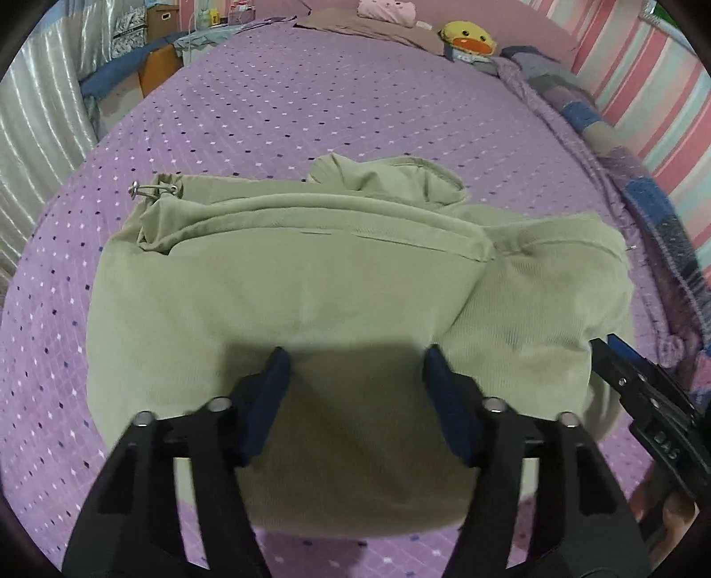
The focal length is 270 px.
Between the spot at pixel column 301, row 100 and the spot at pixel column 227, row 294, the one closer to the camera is the spot at pixel column 227, row 294.
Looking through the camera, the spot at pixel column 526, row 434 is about 0.060 metres away.
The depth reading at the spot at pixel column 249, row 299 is 0.138 metres.
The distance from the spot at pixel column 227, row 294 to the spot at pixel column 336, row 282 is 0.060 metres.
